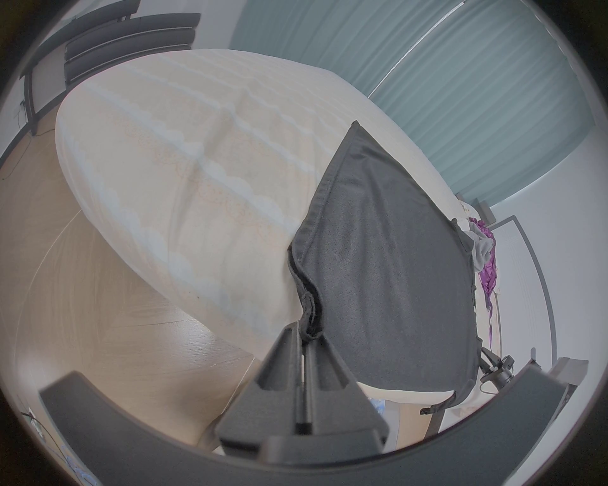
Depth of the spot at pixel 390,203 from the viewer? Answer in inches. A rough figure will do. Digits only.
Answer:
9
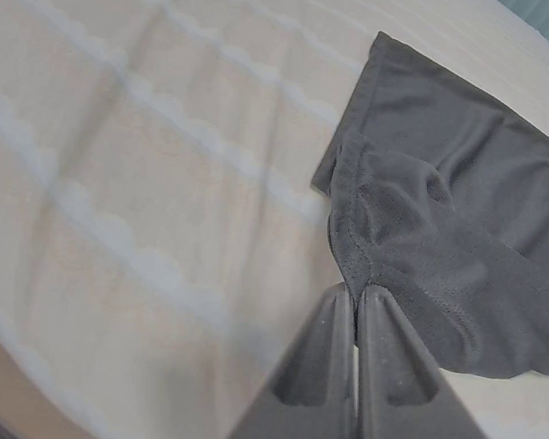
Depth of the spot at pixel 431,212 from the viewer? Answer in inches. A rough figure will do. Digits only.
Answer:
7
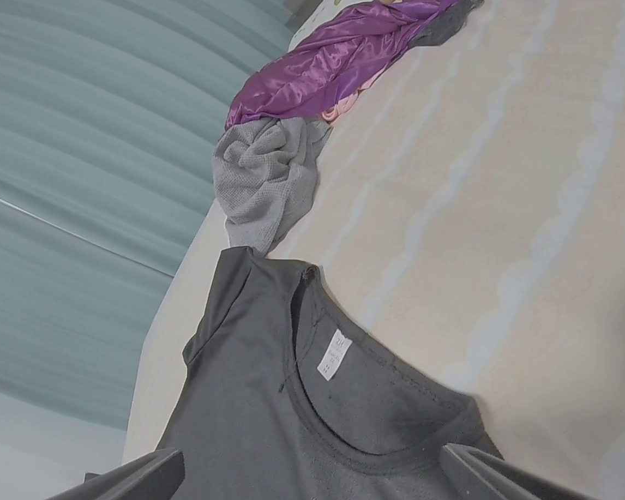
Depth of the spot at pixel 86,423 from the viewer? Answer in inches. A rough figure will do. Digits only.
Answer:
67
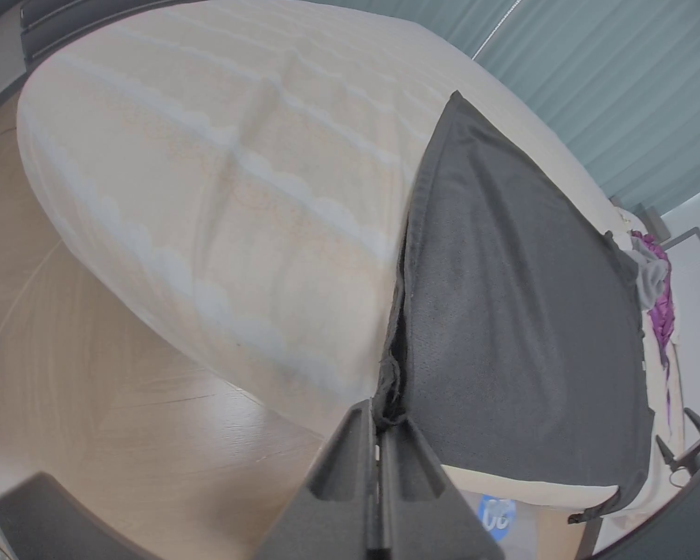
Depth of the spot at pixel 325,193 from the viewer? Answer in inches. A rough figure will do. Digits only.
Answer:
5
